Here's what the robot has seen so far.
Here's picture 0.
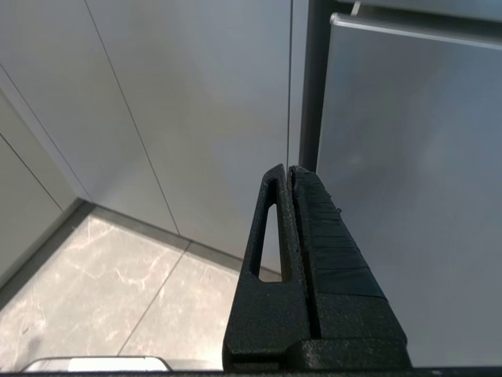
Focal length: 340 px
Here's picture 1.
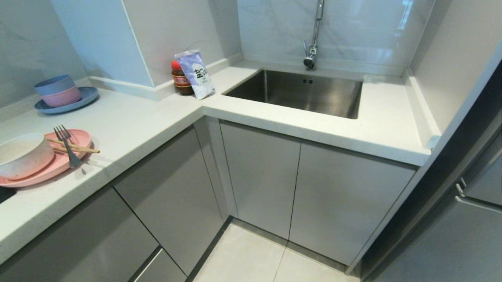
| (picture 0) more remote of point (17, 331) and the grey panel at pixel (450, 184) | point (17, 331) |
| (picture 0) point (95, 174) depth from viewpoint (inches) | 34.8 |
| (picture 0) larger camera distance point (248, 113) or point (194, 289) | point (194, 289) |
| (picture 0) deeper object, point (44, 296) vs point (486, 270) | point (44, 296) |
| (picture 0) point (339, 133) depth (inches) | 14.6 |
